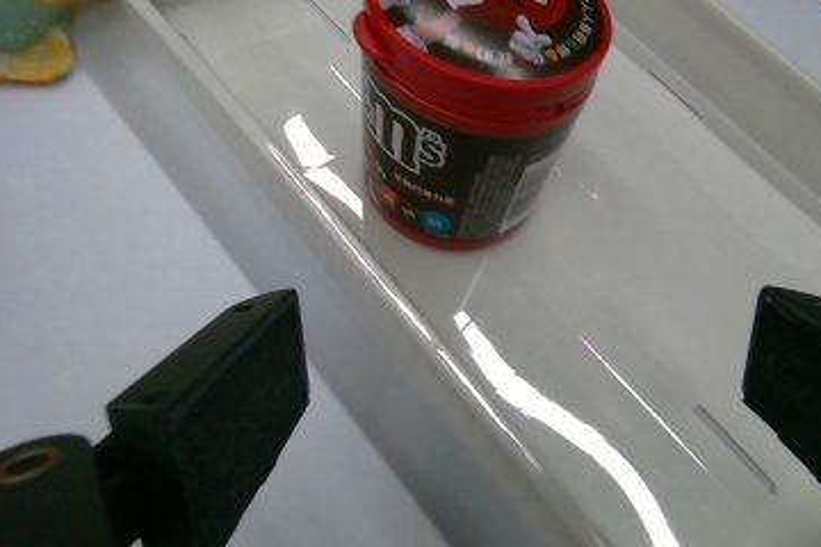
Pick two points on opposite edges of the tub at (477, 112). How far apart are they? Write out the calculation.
Actual span ≈ 5.7 cm
Opposite edges: (366, 124), (573, 124)
Span in the image = 573 − 366 = 207 px
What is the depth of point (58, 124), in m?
0.166
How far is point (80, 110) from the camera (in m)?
0.170
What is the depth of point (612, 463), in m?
0.154
